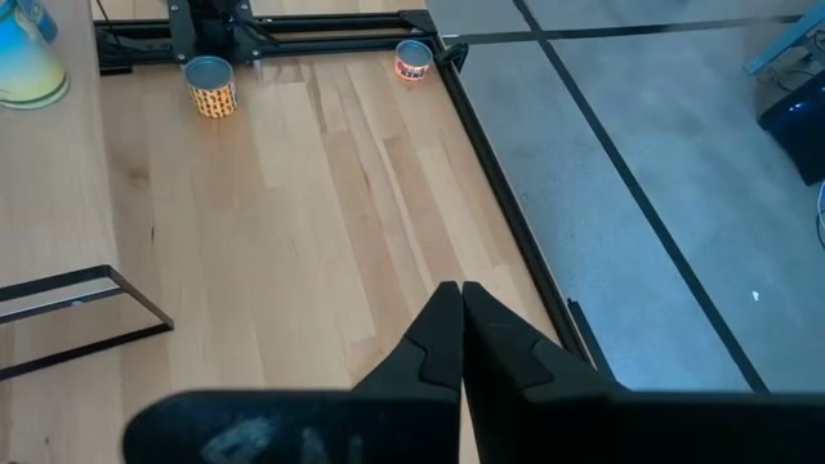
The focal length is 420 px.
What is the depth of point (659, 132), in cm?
215.8
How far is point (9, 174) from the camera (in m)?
0.372
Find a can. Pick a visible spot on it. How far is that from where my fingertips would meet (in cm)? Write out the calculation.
Where the fingertips would meet: pixel (454, 298), depth: about 10.9 cm
Can: pixel (210, 76), depth: about 58.2 cm
Forward = object depth - fingertip depth = 58.2 - 10.9 = 47.3 cm
Right of the fingertips: about -29.5 cm
Down from the fingertips: about -22.9 cm
Straight-line distance = sqrt(forward^2 + right^2 + down^2) = sqrt(47.3^2 + (-29.5)^2 + (-22.9)^2) = 60.3 cm
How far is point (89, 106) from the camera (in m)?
0.419
